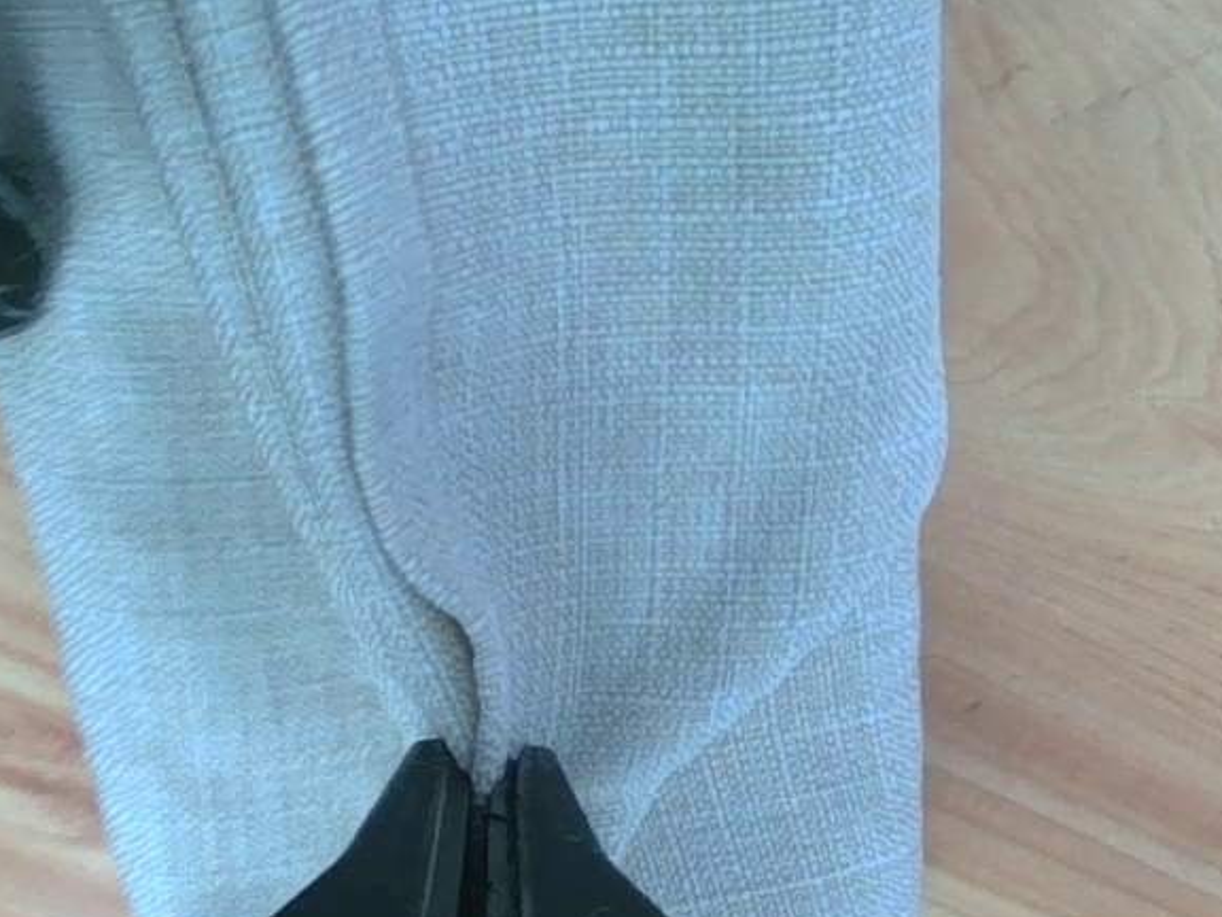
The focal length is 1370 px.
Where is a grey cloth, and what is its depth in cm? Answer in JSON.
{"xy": [465, 376], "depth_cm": 14.3}
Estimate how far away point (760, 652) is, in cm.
15.1
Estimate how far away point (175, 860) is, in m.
0.168
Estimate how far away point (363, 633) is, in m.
0.153
